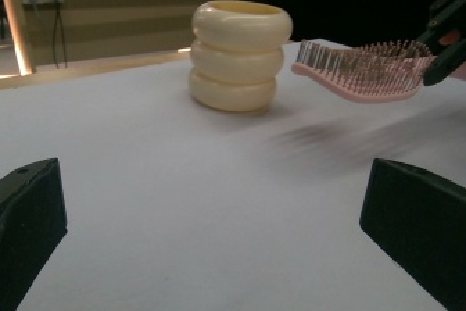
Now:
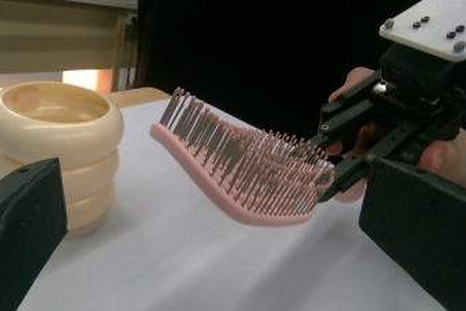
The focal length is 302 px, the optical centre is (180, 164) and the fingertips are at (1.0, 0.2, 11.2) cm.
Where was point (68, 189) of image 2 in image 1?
[245, 74]
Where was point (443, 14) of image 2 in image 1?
out of view
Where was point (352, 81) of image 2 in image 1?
out of view
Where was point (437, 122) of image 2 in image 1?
out of view
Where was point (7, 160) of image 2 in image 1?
[206, 47]
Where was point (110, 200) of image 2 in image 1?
[272, 93]
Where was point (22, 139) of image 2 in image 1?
[220, 28]
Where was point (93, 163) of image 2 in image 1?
[266, 52]
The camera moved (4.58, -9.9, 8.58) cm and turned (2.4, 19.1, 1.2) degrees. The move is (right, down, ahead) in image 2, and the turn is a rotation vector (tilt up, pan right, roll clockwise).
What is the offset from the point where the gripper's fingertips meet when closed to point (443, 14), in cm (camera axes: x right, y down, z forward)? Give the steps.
Match in image 1: out of view, so can't triangulate
Depth by eye ≈ 18.5 cm
Right of the camera = (x - centre x) × depth / focal length = (443 - 180) × 18.5 / 302 = 16.1 cm
Down from the camera = (y - centre y) × depth / focal length = (14 - 164) × 18.5 / 302 = -9.2 cm
From the fingertips = (right, down, depth) - fingertips = (16.1, -9.2, 18.5) - (1.0, 0.2, 11.2) = (15.1, -9.4, 7.3) cm
Between the fingers? no
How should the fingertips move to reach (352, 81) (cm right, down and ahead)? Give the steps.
Match in image 1: out of view, so can't triangulate
Depth by eye ≈ 26.4 cm
Right of the camera ≈ 15.2 cm
Down from the camera ≈ -7.3 cm
From the fingertips = (right, down, depth) - fingertips = (15.2, -7.3, 26.4) - (1.0, 0.2, 11.2) = (14.2, -7.5, 15.2) cm
Between the fingers? no
